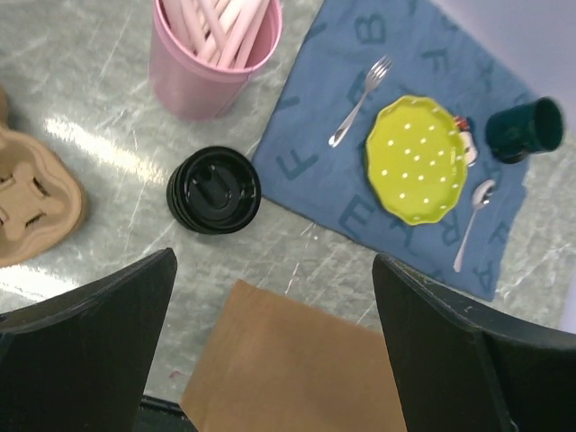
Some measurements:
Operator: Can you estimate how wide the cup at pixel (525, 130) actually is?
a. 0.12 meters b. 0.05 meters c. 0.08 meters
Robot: c. 0.08 meters
